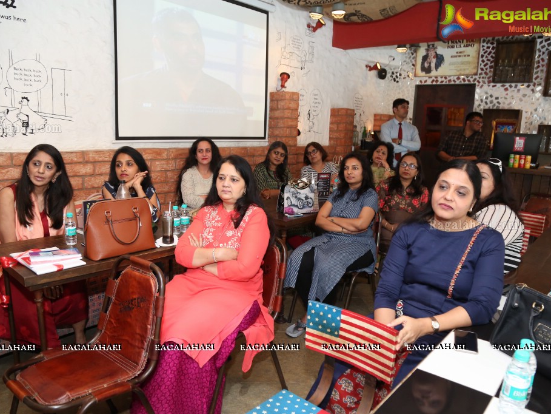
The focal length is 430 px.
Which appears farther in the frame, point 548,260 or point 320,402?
point 548,260

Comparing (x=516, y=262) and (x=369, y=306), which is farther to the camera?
(x=369, y=306)

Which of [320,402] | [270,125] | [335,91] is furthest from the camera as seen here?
[335,91]

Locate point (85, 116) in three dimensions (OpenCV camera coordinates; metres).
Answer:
(-1.51, -0.72, 3.41)

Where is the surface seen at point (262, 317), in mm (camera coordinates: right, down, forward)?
(-66, 569, 2207)

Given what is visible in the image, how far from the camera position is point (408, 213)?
379cm

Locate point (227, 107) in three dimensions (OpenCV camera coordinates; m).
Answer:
(-0.51, -1.05, 4.53)

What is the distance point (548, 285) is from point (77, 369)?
85.2 inches

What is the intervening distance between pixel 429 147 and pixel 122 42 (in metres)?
5.79

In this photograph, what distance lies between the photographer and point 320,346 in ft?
5.04

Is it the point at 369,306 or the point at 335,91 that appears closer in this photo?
the point at 369,306

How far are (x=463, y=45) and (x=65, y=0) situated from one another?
6.12 meters

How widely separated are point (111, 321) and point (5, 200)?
3.80 ft

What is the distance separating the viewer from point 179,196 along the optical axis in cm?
404

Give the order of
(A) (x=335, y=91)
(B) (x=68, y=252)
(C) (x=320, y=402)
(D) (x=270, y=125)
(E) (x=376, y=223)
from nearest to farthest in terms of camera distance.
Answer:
(C) (x=320, y=402) < (B) (x=68, y=252) < (E) (x=376, y=223) < (D) (x=270, y=125) < (A) (x=335, y=91)

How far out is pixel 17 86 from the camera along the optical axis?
301cm

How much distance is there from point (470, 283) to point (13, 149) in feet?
10.0

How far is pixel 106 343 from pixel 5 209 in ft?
3.84

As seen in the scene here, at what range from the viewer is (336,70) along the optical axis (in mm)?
6020

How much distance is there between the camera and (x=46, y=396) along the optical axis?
153 centimetres

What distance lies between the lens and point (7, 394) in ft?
7.63

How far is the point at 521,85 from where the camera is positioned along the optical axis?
6625mm

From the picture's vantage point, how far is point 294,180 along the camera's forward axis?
3.63 metres
